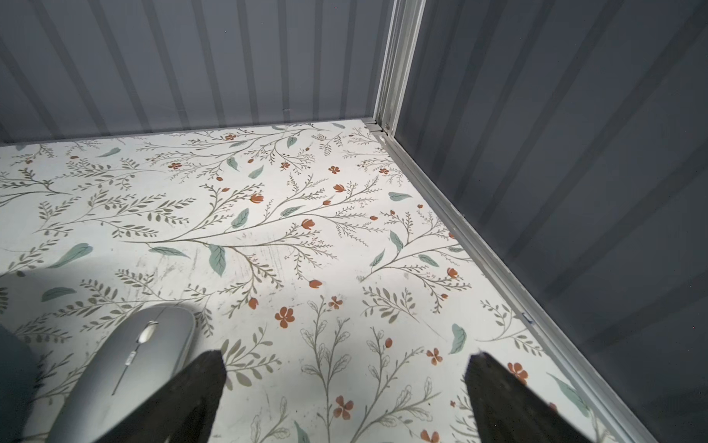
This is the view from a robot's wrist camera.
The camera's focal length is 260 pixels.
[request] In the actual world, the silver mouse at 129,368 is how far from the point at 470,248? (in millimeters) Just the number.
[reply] 350
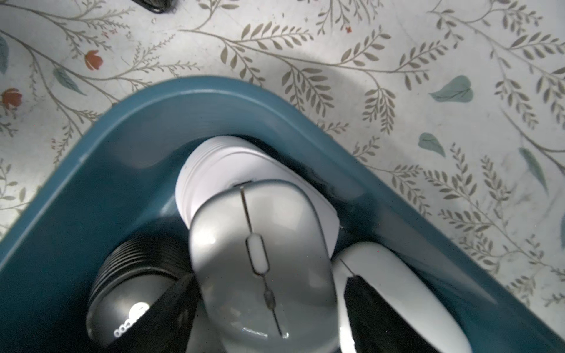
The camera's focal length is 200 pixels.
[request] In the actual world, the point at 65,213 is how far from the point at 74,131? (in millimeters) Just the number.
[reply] 88
